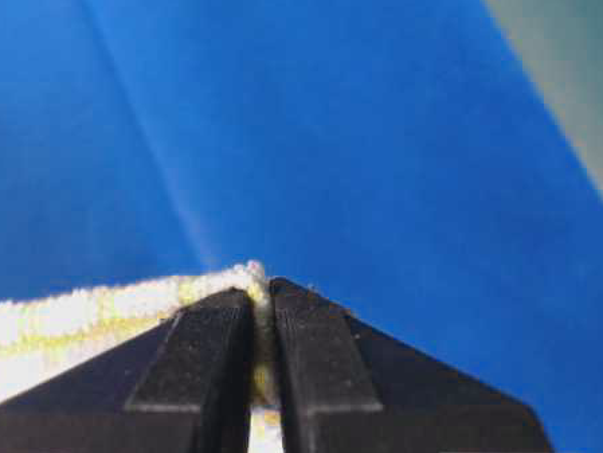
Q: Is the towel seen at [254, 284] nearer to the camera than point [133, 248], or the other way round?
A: The towel seen at [254, 284]
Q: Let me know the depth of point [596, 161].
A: ~34.2 cm
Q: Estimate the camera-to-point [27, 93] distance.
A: ~34.0 cm
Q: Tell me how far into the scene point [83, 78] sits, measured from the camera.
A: ~34.4 cm
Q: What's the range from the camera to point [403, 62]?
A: ~35.4 cm
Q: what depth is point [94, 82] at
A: ~34.4 cm
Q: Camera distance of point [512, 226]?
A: ~32.8 cm
